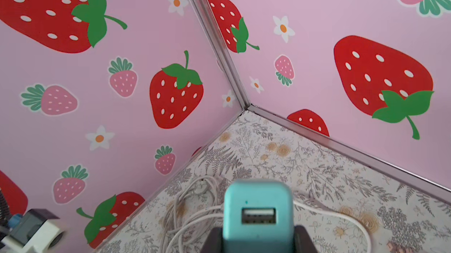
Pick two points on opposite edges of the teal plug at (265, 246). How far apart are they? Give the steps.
Actual size ≈ 2.4 cm
Edges: (222, 248), (292, 246)
Apparent size = sqrt((292 - 222)^2 + (248 - 246)^2) = 70 px
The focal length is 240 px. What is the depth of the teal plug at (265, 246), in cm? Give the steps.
Depth = focal length * actual size / apparent size = 240 * 2.4 / 70 = 8.2 cm
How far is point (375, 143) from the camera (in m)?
0.548
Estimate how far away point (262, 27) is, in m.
0.599
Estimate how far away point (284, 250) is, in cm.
8.3
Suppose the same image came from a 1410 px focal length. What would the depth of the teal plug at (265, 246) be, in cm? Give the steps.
Depth = focal length * actual size / apparent size = 1410 * 2.4 / 70 = 48.3 cm
